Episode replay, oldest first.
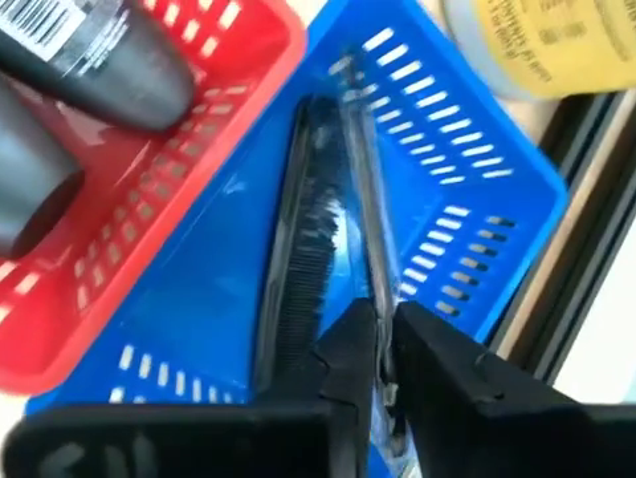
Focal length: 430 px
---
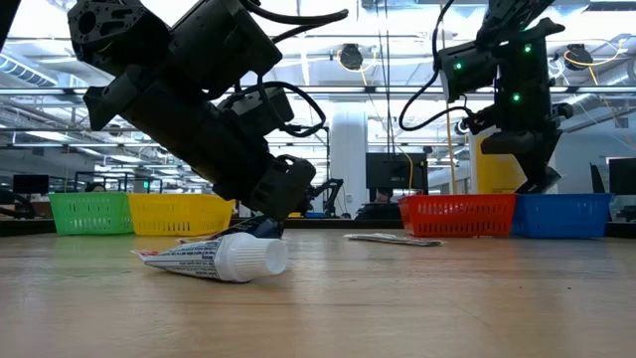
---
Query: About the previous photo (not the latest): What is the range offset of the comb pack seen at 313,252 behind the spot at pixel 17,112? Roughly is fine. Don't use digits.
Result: Five centimetres
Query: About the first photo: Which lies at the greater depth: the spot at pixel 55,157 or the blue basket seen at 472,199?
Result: The blue basket seen at 472,199
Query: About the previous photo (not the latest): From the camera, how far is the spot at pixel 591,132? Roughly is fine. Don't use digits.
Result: Twenty-two centimetres
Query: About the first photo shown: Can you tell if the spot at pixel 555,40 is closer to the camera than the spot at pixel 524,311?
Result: Yep
